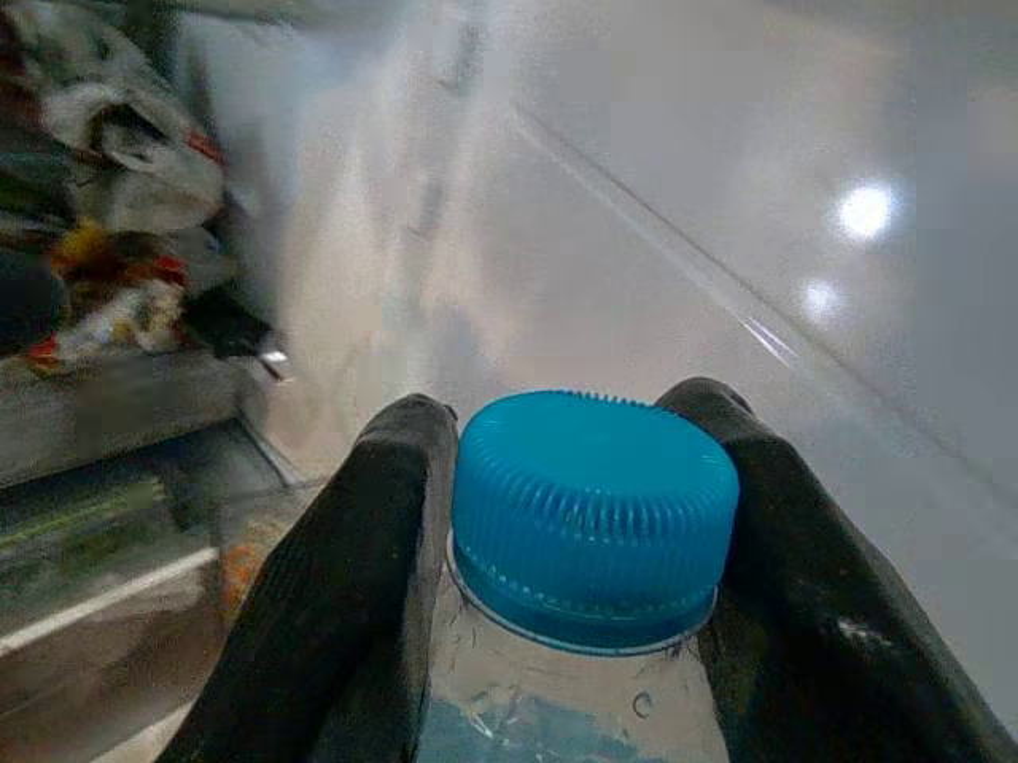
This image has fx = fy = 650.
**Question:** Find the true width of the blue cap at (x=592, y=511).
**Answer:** 2.9 centimetres

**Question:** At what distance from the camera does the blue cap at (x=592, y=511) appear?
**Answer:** 6.1 centimetres

